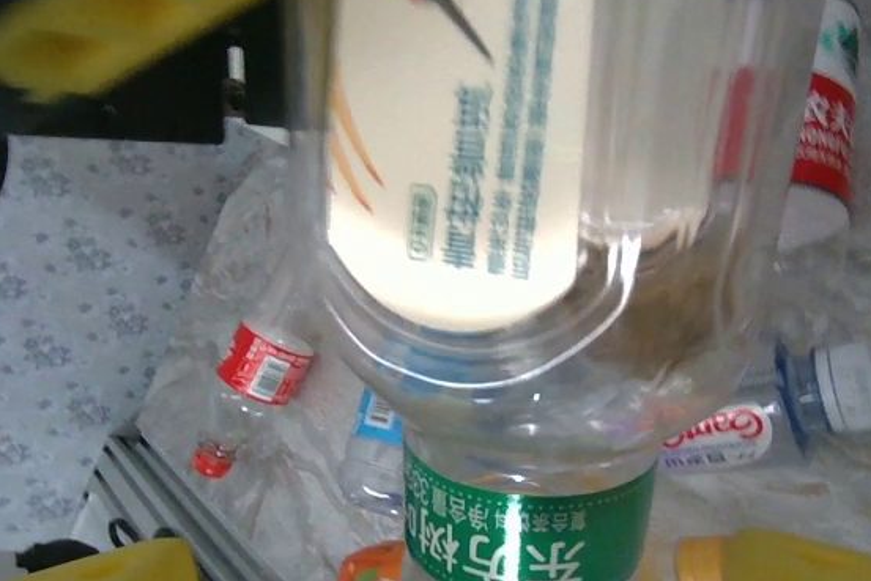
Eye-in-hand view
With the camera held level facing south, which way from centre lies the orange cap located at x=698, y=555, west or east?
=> West.
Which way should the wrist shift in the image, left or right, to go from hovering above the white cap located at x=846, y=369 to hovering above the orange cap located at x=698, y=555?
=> Left.
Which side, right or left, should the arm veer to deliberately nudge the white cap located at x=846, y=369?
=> Right.
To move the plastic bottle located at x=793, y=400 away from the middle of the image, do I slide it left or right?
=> Right.
